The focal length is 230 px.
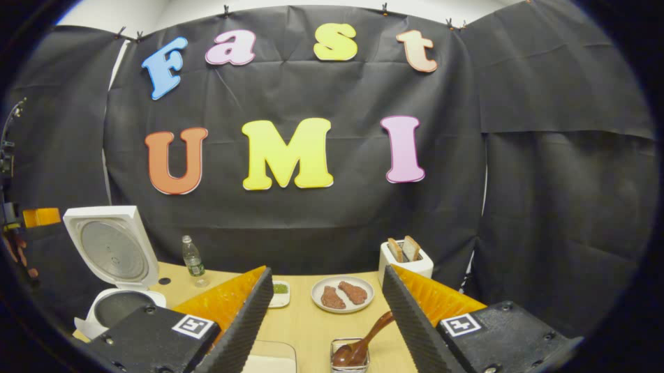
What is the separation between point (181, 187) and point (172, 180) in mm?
56

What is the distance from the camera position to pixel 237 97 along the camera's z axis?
31.49 inches

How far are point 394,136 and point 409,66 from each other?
438 mm

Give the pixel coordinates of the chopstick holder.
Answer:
(350, 372)

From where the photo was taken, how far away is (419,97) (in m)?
0.909

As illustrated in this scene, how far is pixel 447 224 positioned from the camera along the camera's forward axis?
95.8 centimetres

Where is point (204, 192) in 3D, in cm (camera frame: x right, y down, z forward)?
(-51.6, 3.1, 81.1)

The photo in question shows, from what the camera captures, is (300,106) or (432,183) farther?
(432,183)

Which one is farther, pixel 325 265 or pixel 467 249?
pixel 467 249

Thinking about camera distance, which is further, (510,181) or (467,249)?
(467,249)

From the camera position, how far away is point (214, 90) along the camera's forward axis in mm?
774

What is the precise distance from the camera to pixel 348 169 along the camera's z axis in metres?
0.884

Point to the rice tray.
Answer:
(271,367)

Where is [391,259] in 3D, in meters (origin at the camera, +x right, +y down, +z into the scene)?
(0.175, 0.244, 0.612)

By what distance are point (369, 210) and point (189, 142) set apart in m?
0.812

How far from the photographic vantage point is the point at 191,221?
807 mm

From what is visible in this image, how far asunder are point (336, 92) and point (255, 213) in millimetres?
659

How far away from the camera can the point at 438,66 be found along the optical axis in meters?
0.918

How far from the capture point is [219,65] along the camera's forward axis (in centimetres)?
76.2
